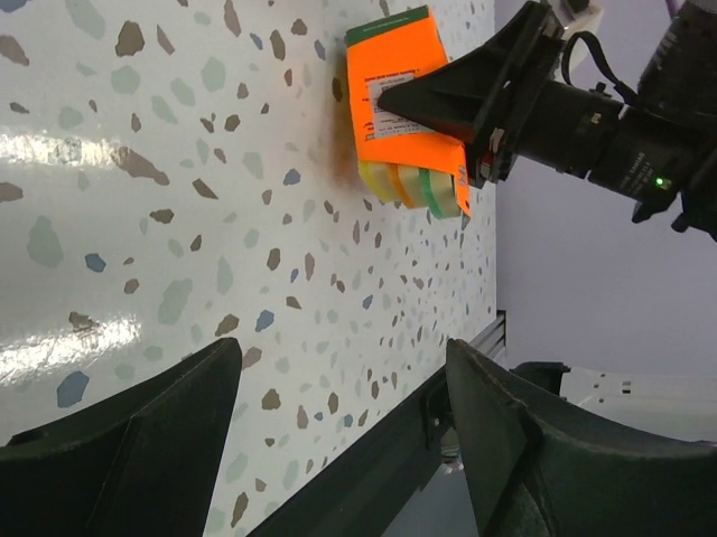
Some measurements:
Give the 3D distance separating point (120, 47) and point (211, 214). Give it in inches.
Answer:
It comes to 3.6 inches.
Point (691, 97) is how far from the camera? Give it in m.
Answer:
Approximately 0.253 meters.
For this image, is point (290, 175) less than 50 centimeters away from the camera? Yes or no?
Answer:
Yes.
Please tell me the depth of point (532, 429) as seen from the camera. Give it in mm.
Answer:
75 millimeters or so.
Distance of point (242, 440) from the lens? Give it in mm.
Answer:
Close to 278 millimeters.
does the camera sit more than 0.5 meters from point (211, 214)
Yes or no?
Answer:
No.
